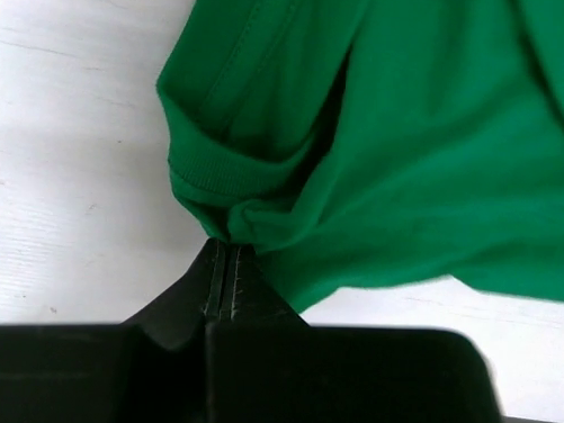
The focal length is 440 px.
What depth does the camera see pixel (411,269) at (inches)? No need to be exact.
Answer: 7
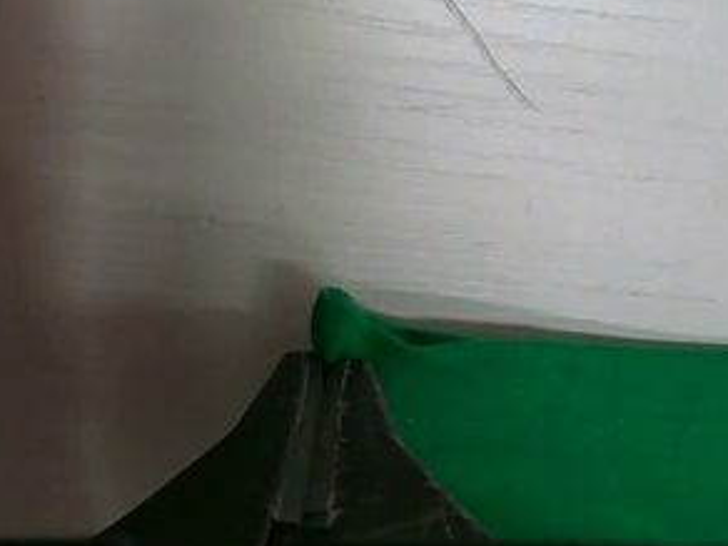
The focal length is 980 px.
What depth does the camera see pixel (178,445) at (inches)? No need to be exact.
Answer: 7
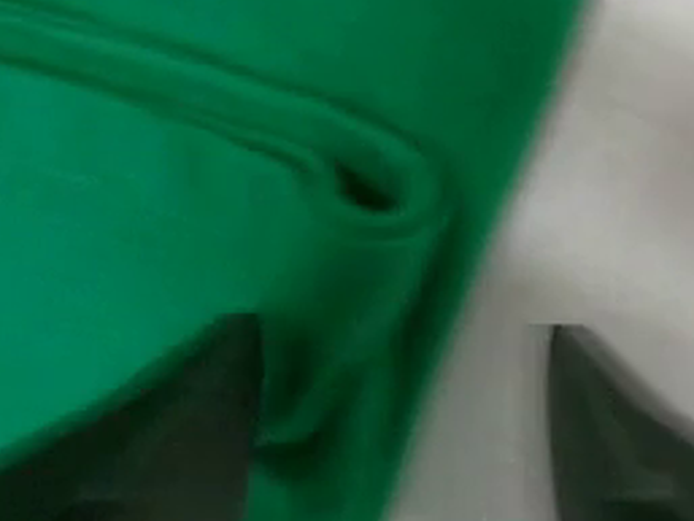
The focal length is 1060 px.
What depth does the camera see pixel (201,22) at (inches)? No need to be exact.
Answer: 6
